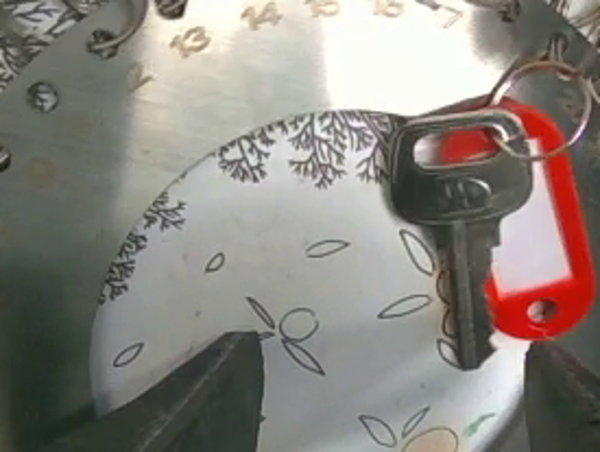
the spot at (136,12) depth from viewpoint = 13.1 cm
depth at the spot at (330,18) = 13.8 cm
depth reading for the spot at (326,381) = 15.9 cm
the spot at (330,18) → the spot at (136,12) length = 3.0 cm
the spot at (361,206) z distance from camera = 15.0 cm
the spot at (393,167) z distance from camera = 14.7 cm
the spot at (271,116) depth from viewpoint = 14.1 cm
the spot at (57,361) range from camera = 14.5 cm
